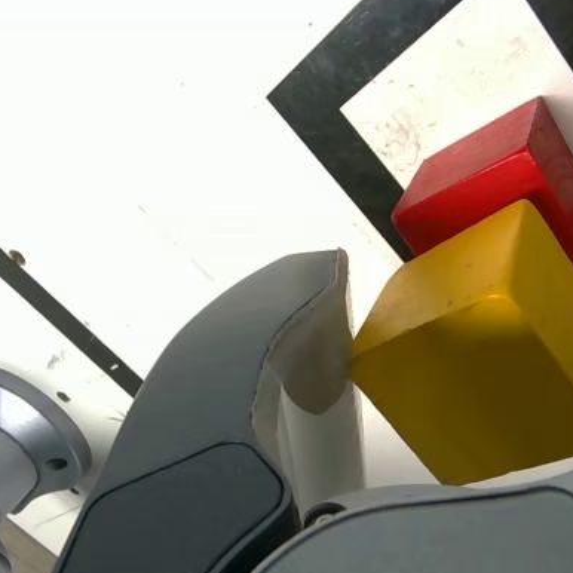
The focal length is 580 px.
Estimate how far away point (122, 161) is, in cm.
22.5
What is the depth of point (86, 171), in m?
0.234
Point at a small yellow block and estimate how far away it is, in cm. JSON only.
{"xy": [481, 354], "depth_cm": 10.5}
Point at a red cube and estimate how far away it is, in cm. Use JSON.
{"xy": [518, 158], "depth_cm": 13.4}
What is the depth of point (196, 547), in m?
0.064
